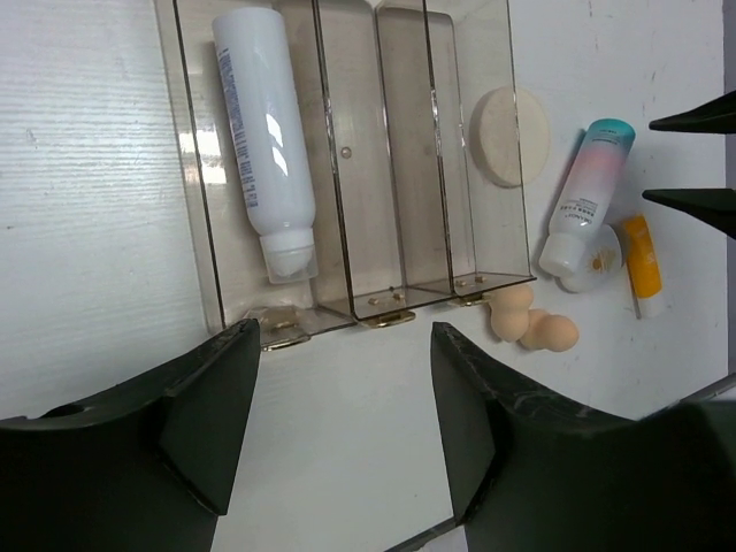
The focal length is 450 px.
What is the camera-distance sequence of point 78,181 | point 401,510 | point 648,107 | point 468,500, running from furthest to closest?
1. point 648,107
2. point 401,510
3. point 78,181
4. point 468,500

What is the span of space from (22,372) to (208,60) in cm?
21.7

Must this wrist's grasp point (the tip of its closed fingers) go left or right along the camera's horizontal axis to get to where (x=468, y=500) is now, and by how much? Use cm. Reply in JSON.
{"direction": "right", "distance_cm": 2.9}

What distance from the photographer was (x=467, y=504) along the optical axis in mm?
98

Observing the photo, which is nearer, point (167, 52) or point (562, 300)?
point (167, 52)

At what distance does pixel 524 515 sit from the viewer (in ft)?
0.215

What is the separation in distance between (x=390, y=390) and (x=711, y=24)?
24.54 inches

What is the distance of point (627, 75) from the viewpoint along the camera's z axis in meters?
0.494

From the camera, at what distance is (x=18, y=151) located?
0.803ft

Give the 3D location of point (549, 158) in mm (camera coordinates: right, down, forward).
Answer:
(187, -121, 443)

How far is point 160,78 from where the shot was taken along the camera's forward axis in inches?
10.84

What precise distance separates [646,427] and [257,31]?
277 mm

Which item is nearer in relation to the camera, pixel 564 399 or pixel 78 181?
pixel 564 399

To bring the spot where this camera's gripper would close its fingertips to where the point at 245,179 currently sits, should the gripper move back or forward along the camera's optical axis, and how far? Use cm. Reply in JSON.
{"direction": "forward", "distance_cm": 12.2}

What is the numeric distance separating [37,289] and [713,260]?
0.754 meters

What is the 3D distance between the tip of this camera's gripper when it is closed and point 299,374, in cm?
19.3

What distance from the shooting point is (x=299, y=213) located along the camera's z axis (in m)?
0.275

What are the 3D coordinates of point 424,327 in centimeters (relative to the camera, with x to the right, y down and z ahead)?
(5.6, 3.9, 38.3)

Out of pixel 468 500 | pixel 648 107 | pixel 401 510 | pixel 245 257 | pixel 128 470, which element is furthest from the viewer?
pixel 648 107

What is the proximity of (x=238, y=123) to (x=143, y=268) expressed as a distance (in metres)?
0.106

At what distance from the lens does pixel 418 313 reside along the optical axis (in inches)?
15.00

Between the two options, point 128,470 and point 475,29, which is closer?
point 128,470

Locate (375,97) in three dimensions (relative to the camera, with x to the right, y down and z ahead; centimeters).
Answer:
(1.2, -14.1, 34.5)

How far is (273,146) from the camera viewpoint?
26.3 cm

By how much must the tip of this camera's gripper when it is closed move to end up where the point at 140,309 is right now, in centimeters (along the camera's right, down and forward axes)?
(-13.0, 0.1, 12.9)

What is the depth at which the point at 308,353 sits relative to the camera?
0.334m

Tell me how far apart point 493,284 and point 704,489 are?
0.320 m
